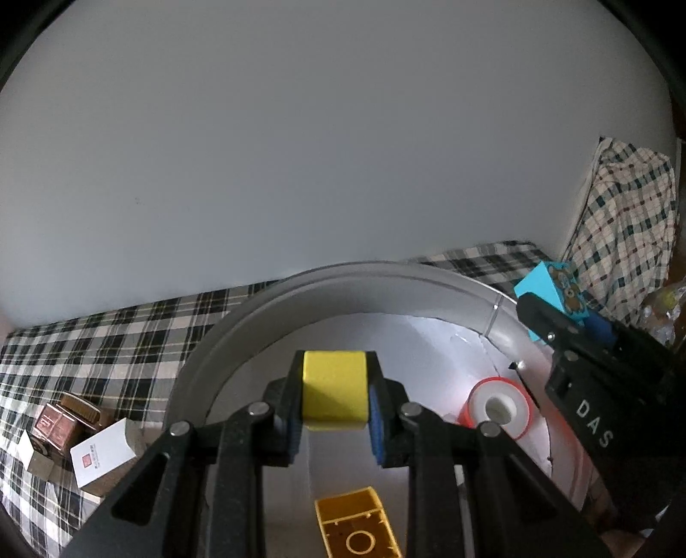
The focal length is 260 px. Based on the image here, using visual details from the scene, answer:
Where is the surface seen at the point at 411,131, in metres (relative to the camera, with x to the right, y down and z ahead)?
(0.090, -0.189, 0.256)

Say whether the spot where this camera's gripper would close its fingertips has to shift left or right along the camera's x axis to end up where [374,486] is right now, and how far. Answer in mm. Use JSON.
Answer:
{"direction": "right", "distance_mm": 25}

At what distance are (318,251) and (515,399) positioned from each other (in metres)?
0.27

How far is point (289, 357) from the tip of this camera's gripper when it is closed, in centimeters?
9.8

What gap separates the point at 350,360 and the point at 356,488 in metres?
0.10

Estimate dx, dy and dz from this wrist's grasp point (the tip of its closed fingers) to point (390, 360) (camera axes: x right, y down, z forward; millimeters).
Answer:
(47, 22, 86)

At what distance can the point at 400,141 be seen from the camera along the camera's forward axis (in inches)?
10.28

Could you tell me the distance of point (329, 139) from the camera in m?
0.25

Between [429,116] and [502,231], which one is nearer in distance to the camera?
[429,116]

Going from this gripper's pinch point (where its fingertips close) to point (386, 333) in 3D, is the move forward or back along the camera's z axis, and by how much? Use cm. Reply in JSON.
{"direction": "forward", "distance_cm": 11.2}

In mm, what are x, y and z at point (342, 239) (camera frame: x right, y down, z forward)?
(9, -68, 323)

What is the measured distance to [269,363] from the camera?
0.693 ft

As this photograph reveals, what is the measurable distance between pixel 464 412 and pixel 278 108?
1.021 feet

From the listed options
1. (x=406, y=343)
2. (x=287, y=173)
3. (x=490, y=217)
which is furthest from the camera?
(x=490, y=217)

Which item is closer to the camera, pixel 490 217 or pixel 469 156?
pixel 469 156

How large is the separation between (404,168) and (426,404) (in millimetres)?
256

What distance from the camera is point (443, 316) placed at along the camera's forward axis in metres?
0.24

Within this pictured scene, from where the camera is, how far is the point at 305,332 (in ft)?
0.79

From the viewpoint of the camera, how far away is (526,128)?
0.27m

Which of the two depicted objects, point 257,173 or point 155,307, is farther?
point 155,307

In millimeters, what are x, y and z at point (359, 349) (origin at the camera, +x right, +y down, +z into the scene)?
(21, 48, 227)

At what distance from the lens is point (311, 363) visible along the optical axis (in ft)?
0.34

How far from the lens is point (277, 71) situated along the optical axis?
0.19 meters

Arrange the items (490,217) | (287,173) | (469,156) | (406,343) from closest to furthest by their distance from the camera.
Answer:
(406,343) → (287,173) → (469,156) → (490,217)

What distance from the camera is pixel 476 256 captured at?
14.44 inches

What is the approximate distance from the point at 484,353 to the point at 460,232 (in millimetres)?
218

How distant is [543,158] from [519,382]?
1.290ft
